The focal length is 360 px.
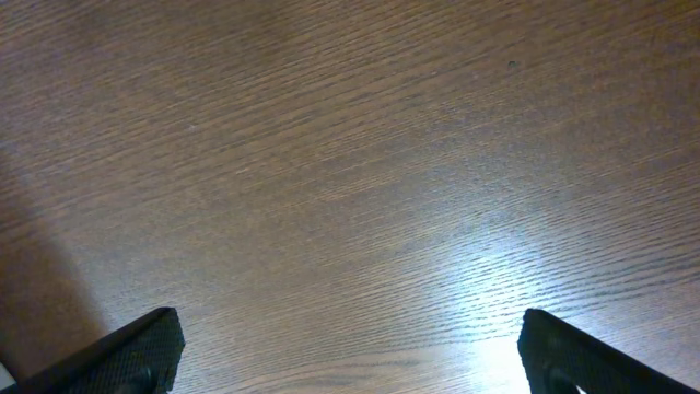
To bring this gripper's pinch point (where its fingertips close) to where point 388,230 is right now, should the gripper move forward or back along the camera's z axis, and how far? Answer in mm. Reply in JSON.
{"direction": "forward", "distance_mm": 125}

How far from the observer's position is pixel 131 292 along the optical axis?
23.2 cm

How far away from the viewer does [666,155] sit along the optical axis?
0.680ft

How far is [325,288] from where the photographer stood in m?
0.23

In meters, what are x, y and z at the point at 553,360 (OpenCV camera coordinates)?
(0.047, 0.037, 0.079)

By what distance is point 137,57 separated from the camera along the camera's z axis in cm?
19.1

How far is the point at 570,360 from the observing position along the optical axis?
0.07 meters

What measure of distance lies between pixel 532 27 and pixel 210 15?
0.17 metres

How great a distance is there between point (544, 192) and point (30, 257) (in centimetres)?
32.4

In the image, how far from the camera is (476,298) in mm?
233

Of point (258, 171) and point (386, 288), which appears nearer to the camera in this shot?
point (258, 171)

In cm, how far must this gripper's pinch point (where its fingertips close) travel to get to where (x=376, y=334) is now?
15.9

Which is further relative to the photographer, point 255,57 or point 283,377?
point 283,377

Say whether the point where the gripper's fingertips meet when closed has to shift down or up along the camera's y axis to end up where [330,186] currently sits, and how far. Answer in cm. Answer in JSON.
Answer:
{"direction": "up", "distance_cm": 4.0}

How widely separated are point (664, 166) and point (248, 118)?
0.25 metres

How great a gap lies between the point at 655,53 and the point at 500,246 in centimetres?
13.5

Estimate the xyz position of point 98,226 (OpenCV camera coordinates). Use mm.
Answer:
(-154, 19, 218)

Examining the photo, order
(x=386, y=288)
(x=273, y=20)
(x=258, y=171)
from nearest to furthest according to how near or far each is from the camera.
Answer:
1. (x=273, y=20)
2. (x=258, y=171)
3. (x=386, y=288)

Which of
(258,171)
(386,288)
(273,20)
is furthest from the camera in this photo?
(386,288)

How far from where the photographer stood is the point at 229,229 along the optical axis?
21.9 centimetres

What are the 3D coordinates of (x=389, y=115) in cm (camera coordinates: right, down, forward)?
(2.4, -4.5, 20.0)

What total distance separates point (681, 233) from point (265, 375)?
289 mm

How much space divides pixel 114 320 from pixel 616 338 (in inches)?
13.52

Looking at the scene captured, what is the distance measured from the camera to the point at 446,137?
0.670 feet

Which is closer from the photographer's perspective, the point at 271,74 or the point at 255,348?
the point at 271,74

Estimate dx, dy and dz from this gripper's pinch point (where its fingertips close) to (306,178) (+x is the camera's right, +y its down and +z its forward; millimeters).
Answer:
(-23, -45, 116)

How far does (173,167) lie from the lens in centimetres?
20.8
